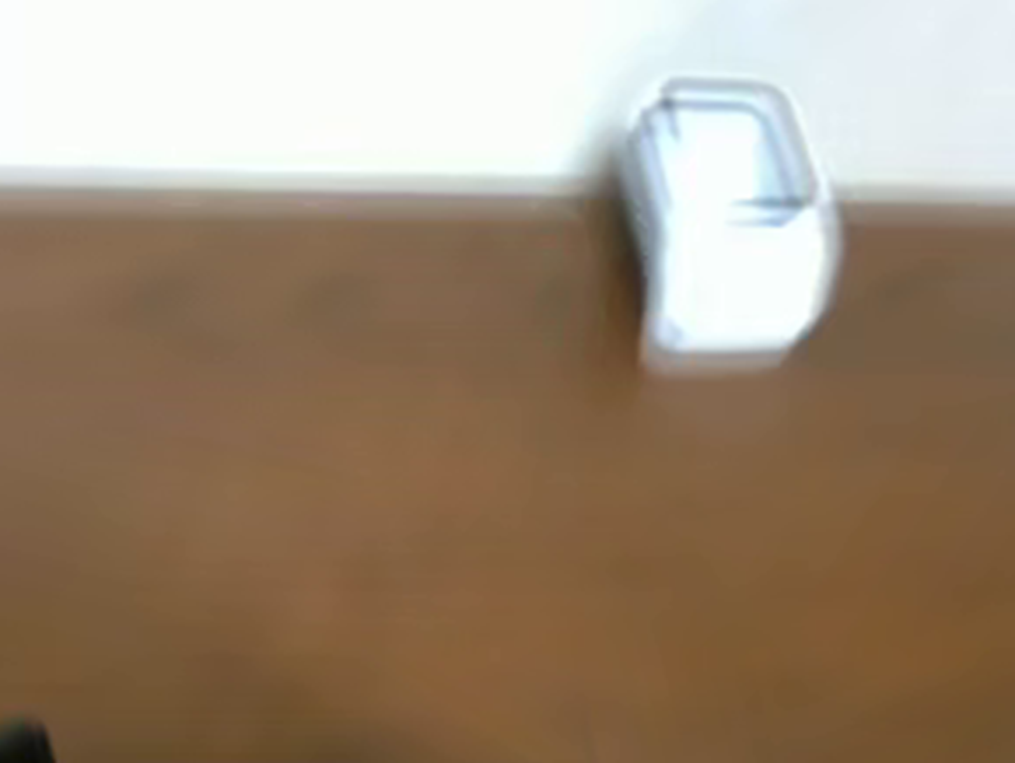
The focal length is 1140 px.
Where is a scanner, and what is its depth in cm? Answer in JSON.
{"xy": [726, 225], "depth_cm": 53.7}
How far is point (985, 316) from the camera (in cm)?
64.2
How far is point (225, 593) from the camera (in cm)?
41.2
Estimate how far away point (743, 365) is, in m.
0.569
